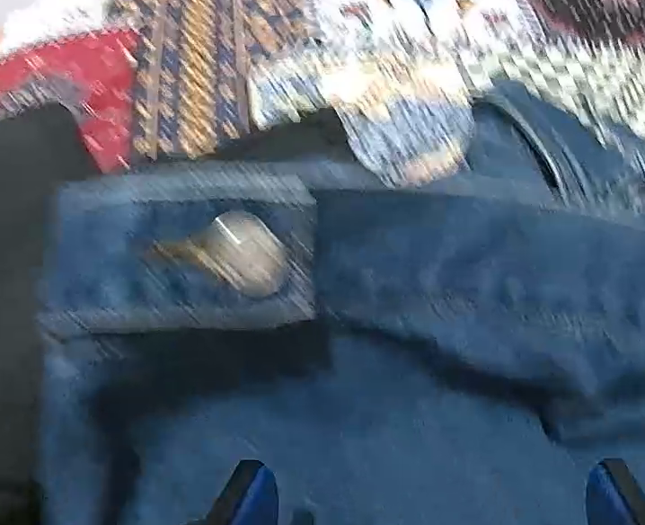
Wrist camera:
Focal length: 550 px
Q1. How far away from the viewer does point (x=639, y=150) sit (cm)? Spell it out.
A1. Twenty-five centimetres.

Q2. Between point (x=427, y=164) and point (x=90, y=286), which is nearer the lens?
A2. Point (x=90, y=286).

Q3. distance camera point (x=237, y=288)
Report lengths in cm. Spell it out.
A3. Thirteen centimetres.

Q4. depth check: point (x=575, y=465) vs point (x=15, y=37), which is farther
A4. Point (x=15, y=37).

Q5. What's the camera depth reading for point (x=423, y=484) (cm)? Spell it out.
A5. Seventeen centimetres.

Q6. How far apart are point (x=427, y=164) and point (x=15, y=37) in real space, point to point (cm)? Spell it out.
A6. Forty-two centimetres.

